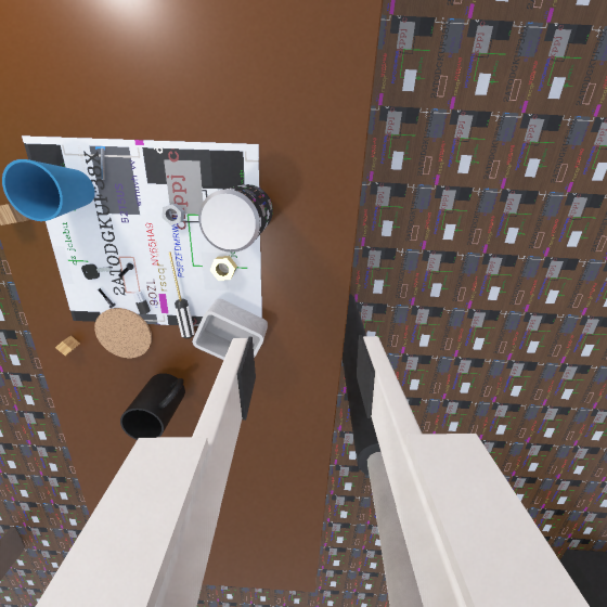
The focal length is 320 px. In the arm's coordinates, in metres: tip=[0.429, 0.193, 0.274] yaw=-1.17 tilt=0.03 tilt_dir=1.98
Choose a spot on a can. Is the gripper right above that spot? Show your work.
Can: pixel (235, 217)
Going straight down, the gripper lands at: (312, 223)
Offset right in the picture ≈ -0.079 m
Offset up in the picture ≈ 0.027 m
Picture right, in the arm's axes = (cos(yaw), sin(yaw)) = (cos(-1.17), sin(-1.17)) = (0.390, -0.921)
Picture up, in the arm's axes = (-sin(yaw), cos(yaw)) = (0.921, 0.390)
Move = offset right * picture right + offset up * picture up = -0.079 * (0.390, -0.921) + 0.027 * (0.921, 0.390) = (-0.006, 0.083) m
Goal = tip + move = (0.429, 0.193) + (-0.006, 0.083) = (0.423, 0.276) m
Length of the move = sqrt((-0.006)^2 + 0.083^2) = 0.083 m
Lined up (within 0.02 m)? 0.083 >= 0.02, so no
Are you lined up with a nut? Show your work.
Nut: pixel (219, 272)
Going straight down, the gripper lands at: (312, 223)
Offset right in the picture ≈ -0.140 m
Offset up in the picture ≈ -0.069 m
Picture right, in the arm's axes = (cos(yaw), sin(yaw)) = (cos(-1.17), sin(-1.17)) = (0.390, -0.921)
Picture up, in the arm's axes = (-sin(yaw), cos(yaw)) = (0.921, 0.390)
Move = offset right * picture right + offset up * picture up = -0.140 * (0.390, -0.921) + (-0.069) * (0.921, 0.390) = (-0.118, 0.102) m
Goal = tip + move = (0.429, 0.193) + (-0.118, 0.102) = (0.311, 0.295) m
Length of the move = sqrt((-0.118)^2 + 0.102^2) = 0.156 m
Lined up (within 0.02 m)? 0.156 >= 0.02, so no
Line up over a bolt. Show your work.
Bolt: pixel (126, 270)
Going straight down, the gripper lands at: (312, 223)
Offset right in the picture ≈ -0.284 m
Offset up in the picture ≈ -0.064 m
Picture right, in the arm's axes = (cos(yaw), sin(yaw)) = (cos(-1.17), sin(-1.17)) = (0.390, -0.921)
Picture up, in the arm's axes = (-sin(yaw), cos(yaw)) = (0.921, 0.390)
Move = offset right * picture right + offset up * picture up = -0.284 * (0.390, -0.921) + (-0.064) * (0.921, 0.390) = (-0.170, 0.237) m
Goal = tip + move = (0.429, 0.193) + (-0.170, 0.237) = (0.259, 0.430) m
Length of the move = sqrt((-0.170)^2 + 0.237^2) = 0.292 m
Lined up before the move (within 0.02 m)? 0.292 >= 0.02, so no
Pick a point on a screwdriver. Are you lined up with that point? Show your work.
Screwdriver: pixel (182, 310)
Going straight down, the gripper lands at: (312, 223)
Offset right in the picture ≈ -0.201 m
Offset up in the picture ≈ -0.126 m
Picture right, in the arm's axes = (cos(yaw), sin(yaw)) = (cos(-1.17), sin(-1.17)) = (0.390, -0.921)
Picture up, in the arm's axes = (-sin(yaw), cos(yaw)) = (0.921, 0.390)
Move = offset right * picture right + offset up * picture up = -0.201 * (0.390, -0.921) + (-0.126) * (0.921, 0.390) = (-0.194, 0.136) m
Goal = tip + move = (0.429, 0.193) + (-0.194, 0.136) = (0.235, 0.329) m
Length of the move = sqrt((-0.194)^2 + 0.136^2) = 0.237 m
Lined up (within 0.02 m)? 0.237 >= 0.02, so no
